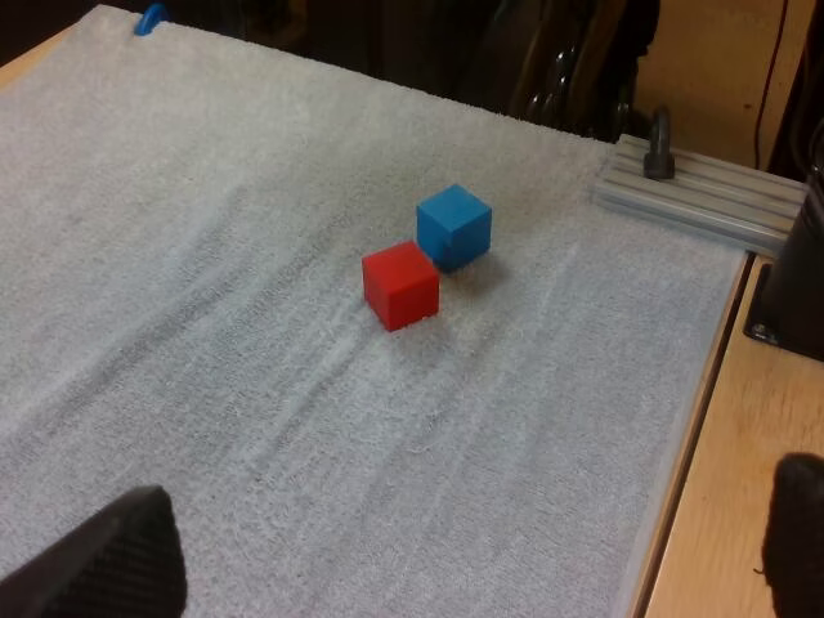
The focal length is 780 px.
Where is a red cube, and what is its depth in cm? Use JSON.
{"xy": [399, 276], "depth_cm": 50.8}
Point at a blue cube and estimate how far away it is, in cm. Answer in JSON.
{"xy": [453, 219], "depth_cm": 54.5}
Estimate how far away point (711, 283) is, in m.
0.55
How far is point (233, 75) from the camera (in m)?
0.74
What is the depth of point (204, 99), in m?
0.71
